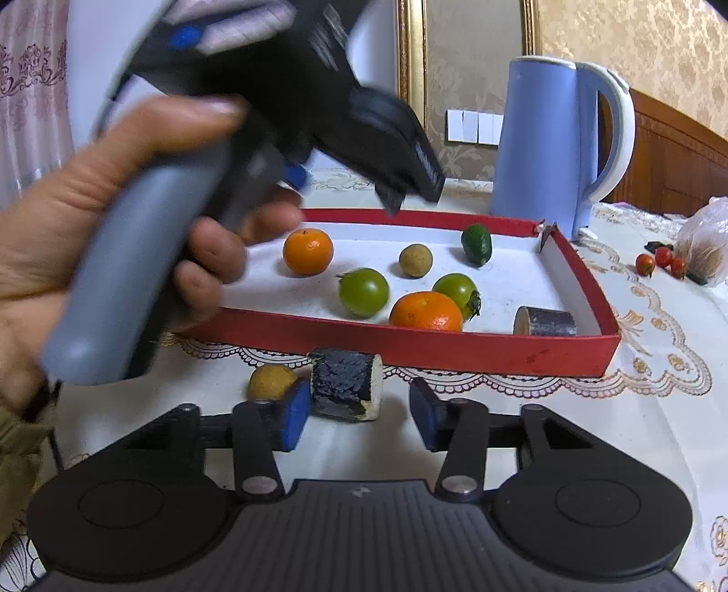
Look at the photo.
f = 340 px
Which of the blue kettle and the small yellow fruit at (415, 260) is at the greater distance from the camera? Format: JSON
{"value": "blue kettle"}
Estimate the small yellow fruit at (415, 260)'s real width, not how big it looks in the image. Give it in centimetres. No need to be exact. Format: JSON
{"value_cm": 3}
